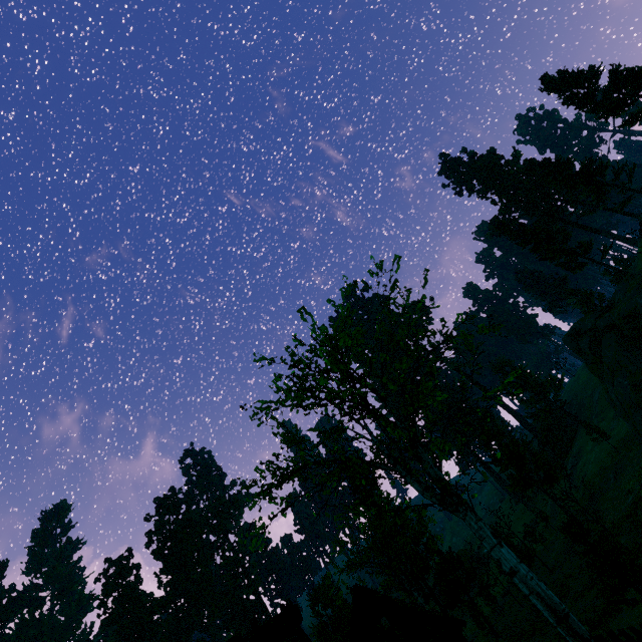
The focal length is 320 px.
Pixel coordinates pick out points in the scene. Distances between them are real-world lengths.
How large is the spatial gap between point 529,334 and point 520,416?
966 inches

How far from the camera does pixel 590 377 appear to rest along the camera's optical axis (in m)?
59.1

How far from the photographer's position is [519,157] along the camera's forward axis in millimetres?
57438

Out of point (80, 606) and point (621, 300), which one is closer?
point (621, 300)

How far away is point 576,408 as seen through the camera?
59.5m

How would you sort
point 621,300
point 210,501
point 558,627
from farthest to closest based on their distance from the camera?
1. point 210,501
2. point 621,300
3. point 558,627

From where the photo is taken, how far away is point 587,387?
58.3 meters

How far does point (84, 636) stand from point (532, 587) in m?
98.2

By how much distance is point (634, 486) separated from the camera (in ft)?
85.3

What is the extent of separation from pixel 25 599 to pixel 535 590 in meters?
106

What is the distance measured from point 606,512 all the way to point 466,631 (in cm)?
3025

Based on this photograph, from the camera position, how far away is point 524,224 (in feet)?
143

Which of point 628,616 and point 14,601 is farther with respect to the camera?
point 14,601

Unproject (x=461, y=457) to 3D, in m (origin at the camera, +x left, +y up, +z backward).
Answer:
(-29.44, -28.61, -67.06)

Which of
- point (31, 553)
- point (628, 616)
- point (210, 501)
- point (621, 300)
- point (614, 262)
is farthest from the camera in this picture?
point (31, 553)

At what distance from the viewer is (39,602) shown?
6994 centimetres

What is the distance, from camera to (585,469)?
40656 mm

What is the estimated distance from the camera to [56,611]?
243 feet

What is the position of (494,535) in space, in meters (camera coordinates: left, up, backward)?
(-5.79, -7.17, -10.74)

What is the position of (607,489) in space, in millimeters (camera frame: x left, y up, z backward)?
(-27546, -16161, -30875)

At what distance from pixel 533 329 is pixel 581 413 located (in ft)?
84.0

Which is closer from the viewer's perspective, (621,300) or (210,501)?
(621,300)

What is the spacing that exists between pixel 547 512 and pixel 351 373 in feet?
192
